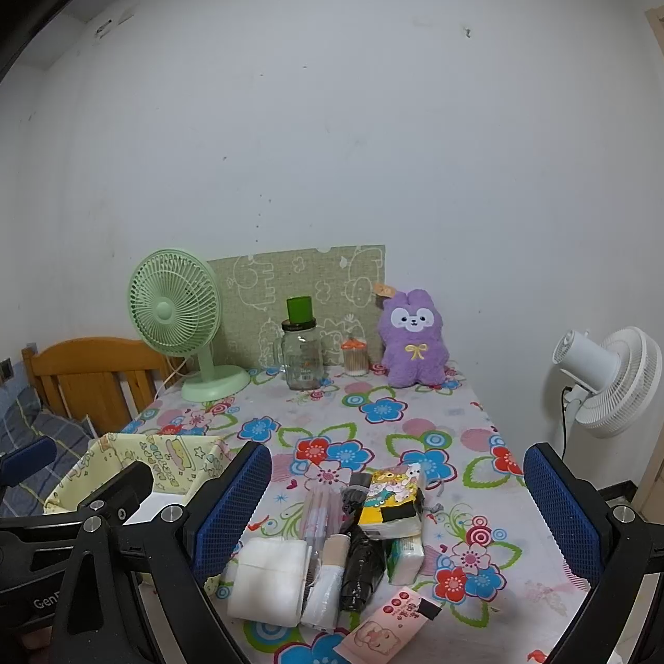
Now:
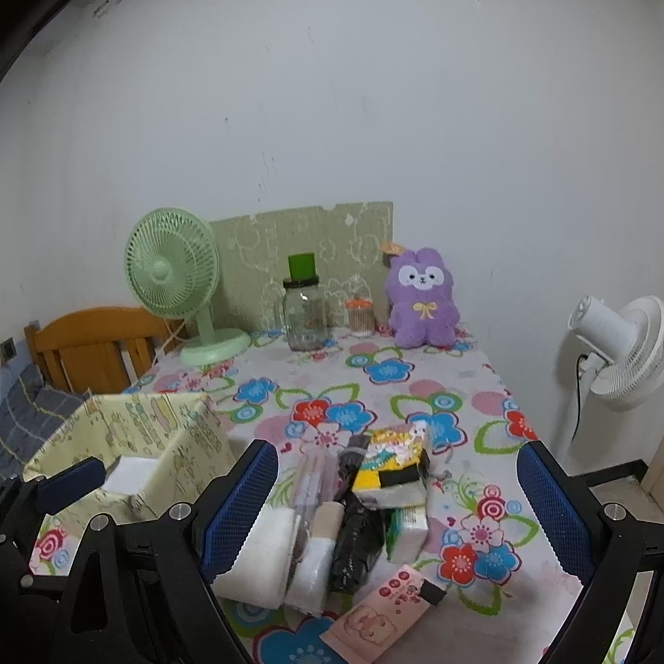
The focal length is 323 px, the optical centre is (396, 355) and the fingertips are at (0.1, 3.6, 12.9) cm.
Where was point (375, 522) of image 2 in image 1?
[377, 550]
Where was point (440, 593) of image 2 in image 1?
[436, 610]
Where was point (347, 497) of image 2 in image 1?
[353, 530]
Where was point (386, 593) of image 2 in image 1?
[389, 610]
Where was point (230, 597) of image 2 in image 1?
[249, 618]
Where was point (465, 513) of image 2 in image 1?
[456, 541]
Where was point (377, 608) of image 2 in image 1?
[382, 623]
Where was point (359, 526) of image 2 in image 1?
[365, 555]
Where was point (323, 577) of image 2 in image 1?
[335, 598]
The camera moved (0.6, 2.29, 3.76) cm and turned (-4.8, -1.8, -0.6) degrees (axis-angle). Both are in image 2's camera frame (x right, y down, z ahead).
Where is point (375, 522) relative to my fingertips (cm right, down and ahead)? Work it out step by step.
Same point in image 1: (377, 550)
Lens distortion: large, but it mostly cancels out here
Corrected for the turn = (377, 550) rotated by (4.8, 1.8, 0.6) degrees = (386, 514)
Disparity in x = 386 − 375 = 11 px
Pixels from centre = 386 − 396 = -10 px
Depth = (focal length × move right − pixels from centre × move ahead) / disparity = (323 × 0.6 − (-10) × 3.76) / 11 = (193.8 − (-37.6)) / 11 = 231.4 / 11 = 21.0 cm
Right of the camera ≈ -1.6 cm
Down from the camera ≈ 12.0 cm
From the fingertips = (right, down, depth) − fingertips = (-1.6, 12.0, 21.0) − (0.1, 3.6, 12.9) = (-1.7, 8.4, 8.1) cm
Between the fingers? no
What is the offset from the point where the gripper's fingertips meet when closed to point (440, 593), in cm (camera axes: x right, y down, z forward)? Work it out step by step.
Same point in image 1: (436, 610)
Lens distortion: too large to triangulate
Depth ≈ 18.8 cm
Right of the camera ≈ 3.2 cm
Down from the camera ≈ 17.5 cm
From the fingertips = (right, down, depth) − fingertips = (3.2, 17.5, 18.8) − (0.1, 3.6, 12.9) = (3.1, 13.9, 5.9) cm
Between the fingers? no
